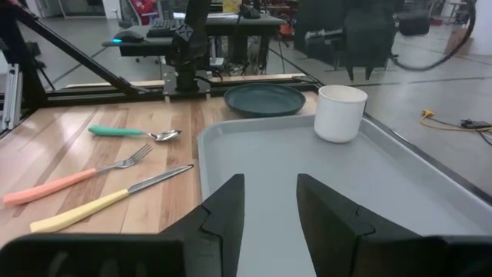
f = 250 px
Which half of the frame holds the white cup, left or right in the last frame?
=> right
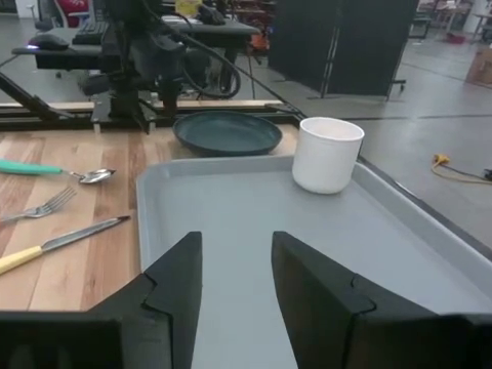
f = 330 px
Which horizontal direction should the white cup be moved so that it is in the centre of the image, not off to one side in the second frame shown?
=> left
